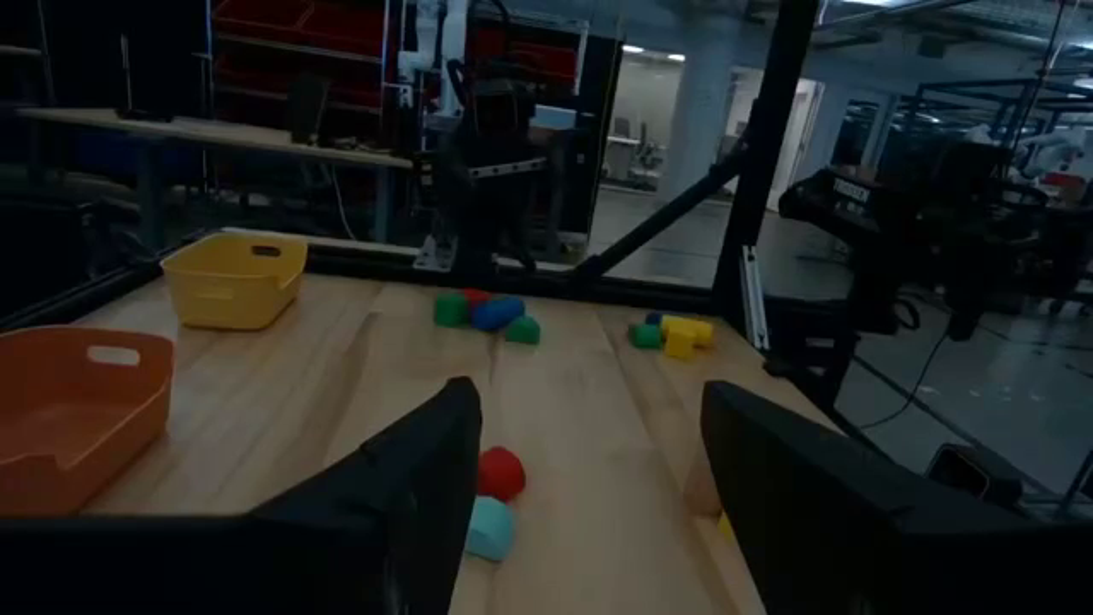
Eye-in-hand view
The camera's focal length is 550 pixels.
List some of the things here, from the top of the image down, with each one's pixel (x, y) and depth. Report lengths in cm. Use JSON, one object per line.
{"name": "yellow plastic basket", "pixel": [229, 281], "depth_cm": 51.4}
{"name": "green block", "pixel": [450, 310], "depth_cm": 61.9}
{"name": "blue block", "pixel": [497, 313], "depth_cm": 61.7}
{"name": "green block", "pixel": [526, 330], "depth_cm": 60.2}
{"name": "wooden block", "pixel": [704, 330], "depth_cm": 67.2}
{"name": "yellow block", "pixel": [704, 332], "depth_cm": 67.0}
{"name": "green block", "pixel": [641, 335], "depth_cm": 65.9}
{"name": "yellow block", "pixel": [680, 342], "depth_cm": 64.7}
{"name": "orange plastic basket", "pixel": [77, 405], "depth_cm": 38.0}
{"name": "red ball", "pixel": [501, 474], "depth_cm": 36.4}
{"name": "light blue block", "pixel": [490, 528], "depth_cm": 31.6}

